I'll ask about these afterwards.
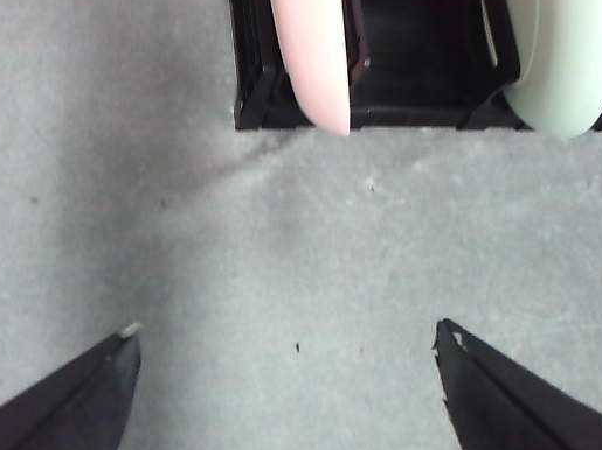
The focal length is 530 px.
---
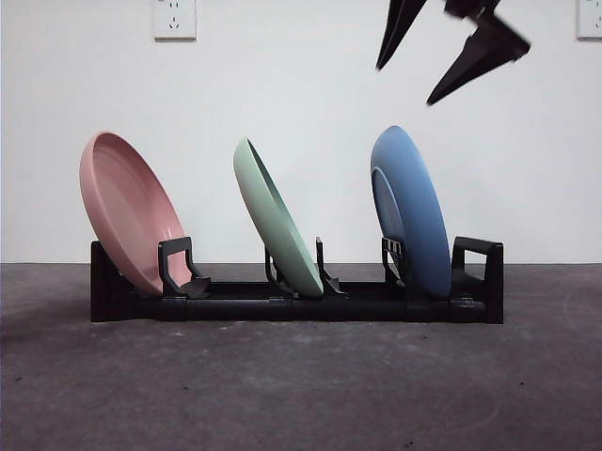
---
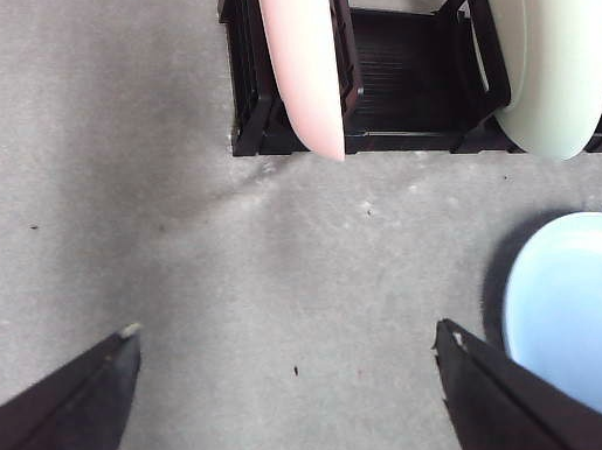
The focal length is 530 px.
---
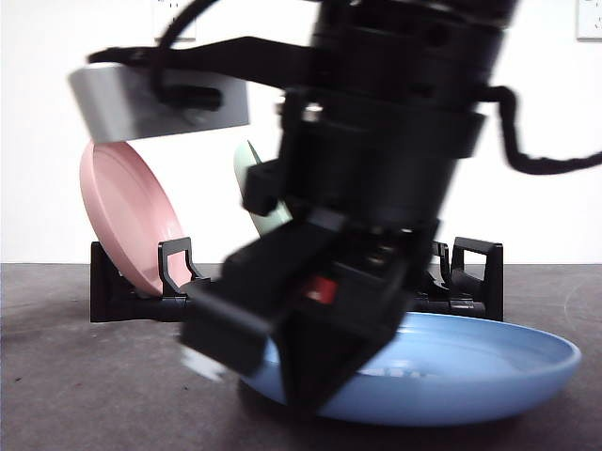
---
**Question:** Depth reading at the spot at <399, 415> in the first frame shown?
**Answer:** I'd estimate 13.5 inches.

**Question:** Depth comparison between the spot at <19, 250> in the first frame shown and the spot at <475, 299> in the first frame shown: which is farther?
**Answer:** That would be the spot at <475, 299> in the first frame shown.

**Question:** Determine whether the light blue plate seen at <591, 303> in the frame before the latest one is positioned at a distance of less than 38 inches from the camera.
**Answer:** Yep.

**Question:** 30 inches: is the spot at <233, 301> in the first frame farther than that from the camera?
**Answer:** Nope.

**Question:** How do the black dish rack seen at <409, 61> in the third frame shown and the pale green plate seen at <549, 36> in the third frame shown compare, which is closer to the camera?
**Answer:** Going with the pale green plate.

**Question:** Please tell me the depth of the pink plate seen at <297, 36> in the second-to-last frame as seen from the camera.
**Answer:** Roughly 9.0 inches.

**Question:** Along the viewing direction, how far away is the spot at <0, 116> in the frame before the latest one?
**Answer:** I'd say 12.7 inches.

